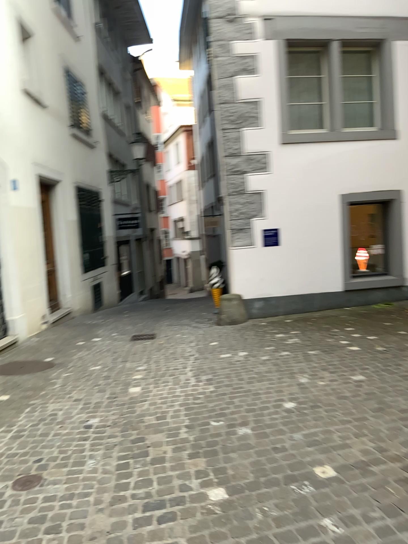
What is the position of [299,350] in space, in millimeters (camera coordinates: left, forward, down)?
(-1030, 4848, 903)

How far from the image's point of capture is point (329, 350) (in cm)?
470

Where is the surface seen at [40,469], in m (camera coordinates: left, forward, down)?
(0.98, 2.74, 1.23)

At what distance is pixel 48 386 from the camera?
14.4 ft

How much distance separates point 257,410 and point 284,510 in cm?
122

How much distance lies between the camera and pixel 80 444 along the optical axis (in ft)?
10.0

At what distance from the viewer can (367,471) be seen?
7.75 feet

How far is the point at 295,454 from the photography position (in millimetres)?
2607

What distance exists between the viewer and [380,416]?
9.86 ft

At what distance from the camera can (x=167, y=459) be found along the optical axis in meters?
2.74

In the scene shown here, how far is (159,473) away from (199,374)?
185 centimetres

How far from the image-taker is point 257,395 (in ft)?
12.0

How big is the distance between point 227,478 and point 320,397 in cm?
126

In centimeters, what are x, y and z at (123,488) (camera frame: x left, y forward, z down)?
(43, 246, 120)

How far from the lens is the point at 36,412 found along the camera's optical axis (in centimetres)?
373
